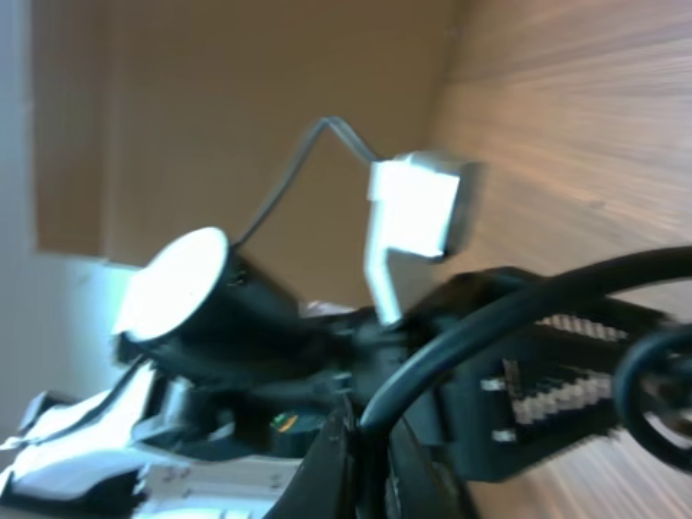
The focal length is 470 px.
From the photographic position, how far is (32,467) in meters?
0.35

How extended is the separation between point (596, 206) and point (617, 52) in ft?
0.47

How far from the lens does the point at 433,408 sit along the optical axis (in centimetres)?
17.9

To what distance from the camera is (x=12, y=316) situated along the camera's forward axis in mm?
2324

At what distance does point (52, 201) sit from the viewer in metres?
0.95

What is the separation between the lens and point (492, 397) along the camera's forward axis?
0.17m

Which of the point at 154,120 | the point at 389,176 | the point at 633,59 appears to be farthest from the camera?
the point at 154,120

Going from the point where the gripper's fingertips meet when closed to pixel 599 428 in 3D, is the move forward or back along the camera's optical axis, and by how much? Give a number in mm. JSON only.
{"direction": "forward", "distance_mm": 69}

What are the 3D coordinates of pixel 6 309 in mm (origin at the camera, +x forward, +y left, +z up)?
(2305, 1620, -238)

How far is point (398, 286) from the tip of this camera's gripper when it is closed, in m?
0.11

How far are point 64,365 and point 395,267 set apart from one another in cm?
273.1

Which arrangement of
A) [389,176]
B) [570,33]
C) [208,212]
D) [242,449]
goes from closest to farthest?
[389,176], [242,449], [570,33], [208,212]

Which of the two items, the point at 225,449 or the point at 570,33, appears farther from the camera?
the point at 570,33

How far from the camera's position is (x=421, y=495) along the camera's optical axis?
6.0 cm

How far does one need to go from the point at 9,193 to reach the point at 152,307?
235.7cm

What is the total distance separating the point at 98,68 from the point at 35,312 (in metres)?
1.90

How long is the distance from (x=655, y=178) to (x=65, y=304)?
2557mm

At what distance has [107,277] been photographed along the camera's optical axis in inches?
89.85

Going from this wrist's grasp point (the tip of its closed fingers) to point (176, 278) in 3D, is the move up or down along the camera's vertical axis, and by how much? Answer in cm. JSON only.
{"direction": "up", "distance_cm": 2.6}

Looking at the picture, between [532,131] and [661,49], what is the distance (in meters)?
0.18

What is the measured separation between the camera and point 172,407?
0.26 meters

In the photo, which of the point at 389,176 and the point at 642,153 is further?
the point at 642,153

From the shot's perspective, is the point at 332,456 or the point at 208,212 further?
the point at 208,212

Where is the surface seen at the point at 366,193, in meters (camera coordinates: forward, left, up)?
(0.975, -0.045, 0.136)

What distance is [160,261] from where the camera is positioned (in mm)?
226

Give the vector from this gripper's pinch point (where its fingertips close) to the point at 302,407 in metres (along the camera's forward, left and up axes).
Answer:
(0.144, 0.027, -0.040)

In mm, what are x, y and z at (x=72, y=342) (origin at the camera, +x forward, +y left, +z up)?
(2402, 1365, -416)
